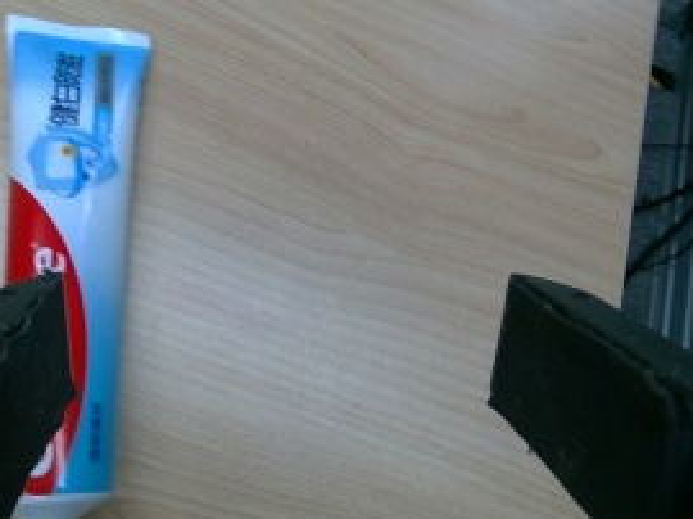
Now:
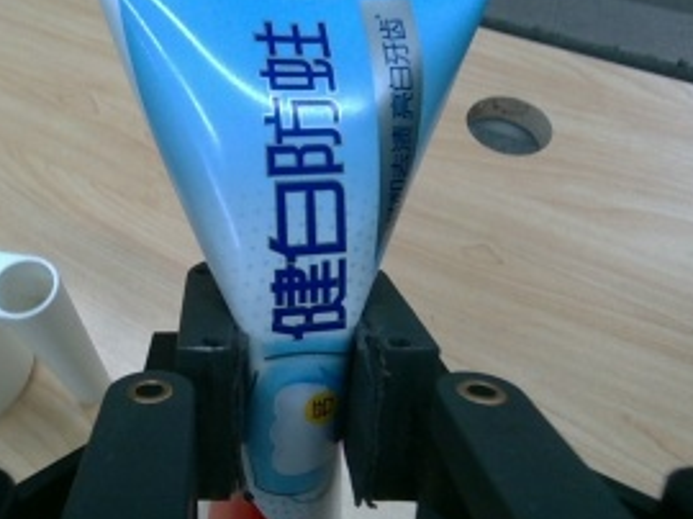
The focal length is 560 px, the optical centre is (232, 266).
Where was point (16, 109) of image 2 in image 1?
out of view
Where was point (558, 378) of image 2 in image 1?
[284, 1]
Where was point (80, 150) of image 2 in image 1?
out of view
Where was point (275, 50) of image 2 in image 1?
moved
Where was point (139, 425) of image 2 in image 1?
on the gripper
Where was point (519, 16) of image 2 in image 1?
out of view
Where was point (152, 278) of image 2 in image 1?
out of view
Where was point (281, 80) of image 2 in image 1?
moved
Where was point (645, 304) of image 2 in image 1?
out of view
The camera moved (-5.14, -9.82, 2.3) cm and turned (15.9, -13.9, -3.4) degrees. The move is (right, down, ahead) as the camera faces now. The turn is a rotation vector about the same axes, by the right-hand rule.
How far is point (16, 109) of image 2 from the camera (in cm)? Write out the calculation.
Match in image 1: out of view, so can't triangulate
Depth ~ 36.1 cm
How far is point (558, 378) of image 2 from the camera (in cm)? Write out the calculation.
Match in image 1: (284, 1)
Lens distortion: small
With the camera's turn undone = (284, 1) rotated by (-15.9, 13.9, 3.4) degrees = (428, 172)
Parallax in y = 172 - 378 = -206 px
Pixels from centre = 172 - 266 = -94 px
Depth = (focal length * move down - pixels from centre * move ahead) / parallax = (560 * (-9.82) - (-94) * 2.3) / (-206) = (-5499.2 - (-216.2)) / (-206) = -5283 / (-206) = 25.6 cm
